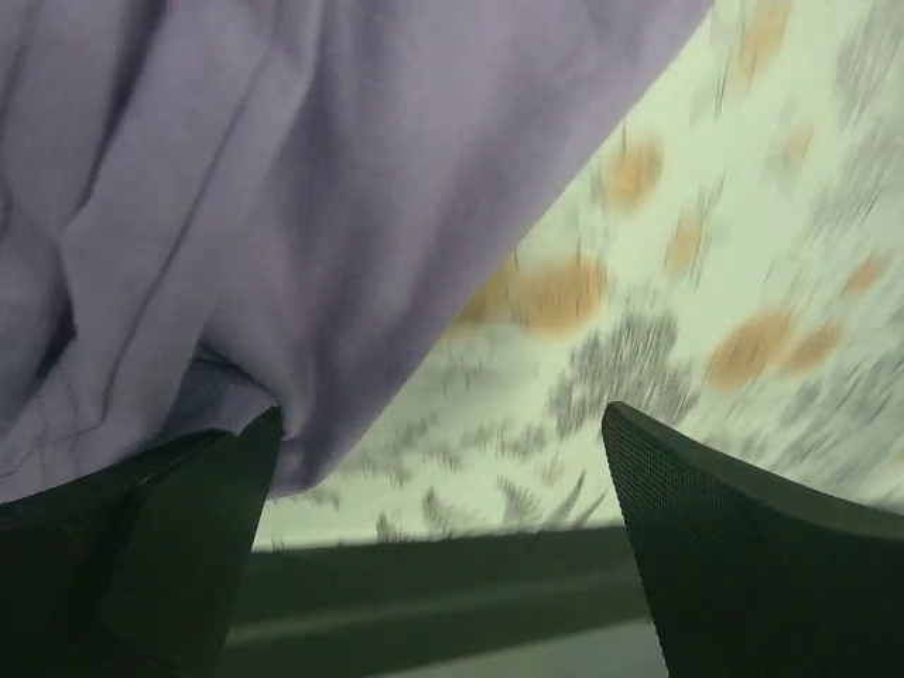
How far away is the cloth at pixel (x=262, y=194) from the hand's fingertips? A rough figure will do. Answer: 70 millimetres in a straight line.
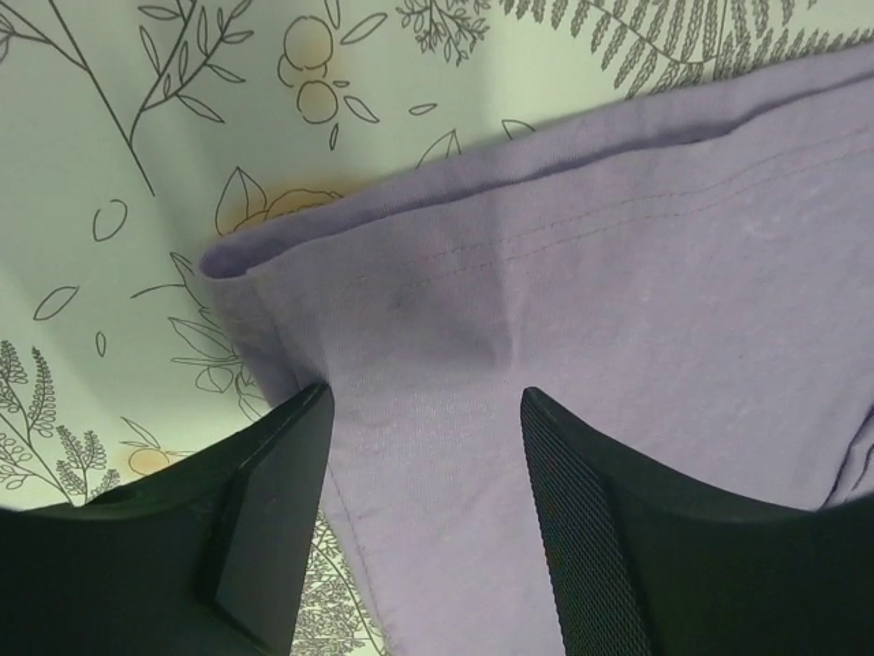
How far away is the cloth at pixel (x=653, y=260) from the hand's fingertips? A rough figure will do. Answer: 74 millimetres in a straight line.
